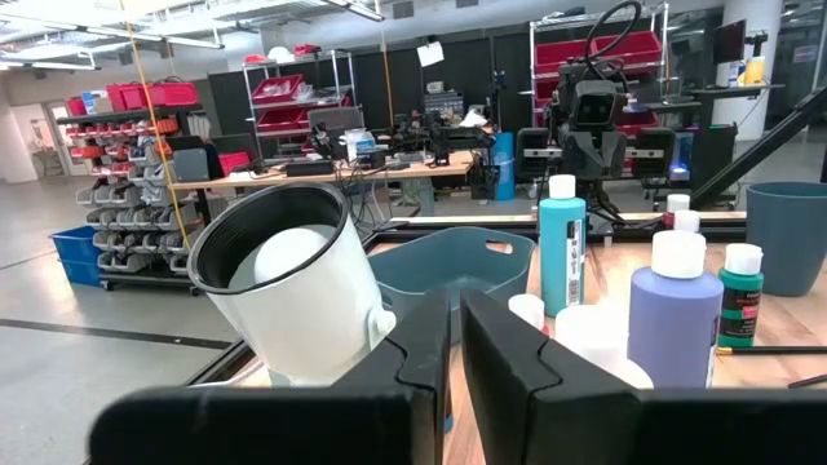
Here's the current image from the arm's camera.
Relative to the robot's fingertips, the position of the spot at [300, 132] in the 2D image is higher.
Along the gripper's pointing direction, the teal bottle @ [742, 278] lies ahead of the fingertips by 25.1 cm.
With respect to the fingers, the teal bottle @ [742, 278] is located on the right.
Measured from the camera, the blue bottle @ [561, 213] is 45.2 cm away.
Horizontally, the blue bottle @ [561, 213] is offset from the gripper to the right.
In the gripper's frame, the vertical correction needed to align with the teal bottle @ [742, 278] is 11.2 cm down.
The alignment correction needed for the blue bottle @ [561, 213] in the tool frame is 14.5 cm to the right and 7.6 cm down.
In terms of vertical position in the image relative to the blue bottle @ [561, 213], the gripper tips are further down.
